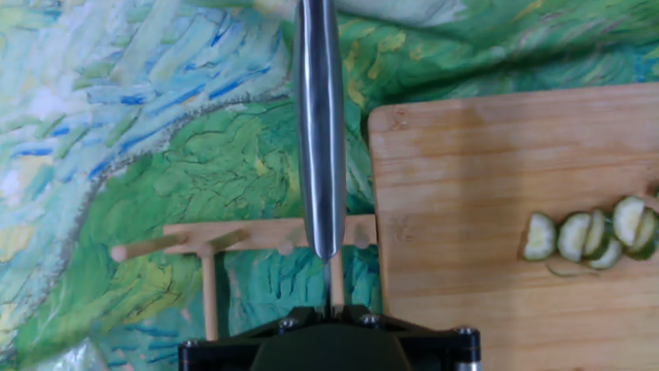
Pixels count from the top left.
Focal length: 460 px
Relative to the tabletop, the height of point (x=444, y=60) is 0.016 m.
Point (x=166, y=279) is 0.000 m above the tabletop.
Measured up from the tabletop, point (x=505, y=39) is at 0.021 m.
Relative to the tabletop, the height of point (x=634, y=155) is 0.015 m.
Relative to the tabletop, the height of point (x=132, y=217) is 0.000 m.
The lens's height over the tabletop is 0.353 m.
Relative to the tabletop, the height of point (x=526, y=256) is 0.016 m.
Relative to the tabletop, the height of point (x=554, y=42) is 0.021 m.
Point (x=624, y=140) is 0.015 m above the tabletop.
